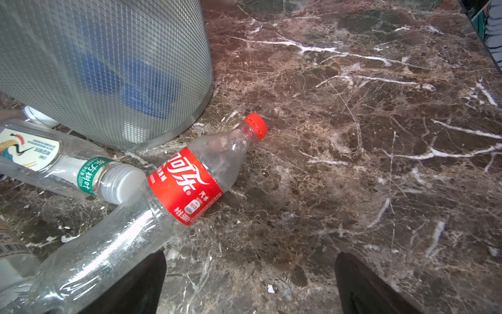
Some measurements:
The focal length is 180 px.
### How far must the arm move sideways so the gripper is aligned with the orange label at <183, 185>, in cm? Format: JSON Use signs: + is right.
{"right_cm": -5.5}

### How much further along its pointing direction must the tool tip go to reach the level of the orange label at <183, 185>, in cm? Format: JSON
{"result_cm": 6.9}

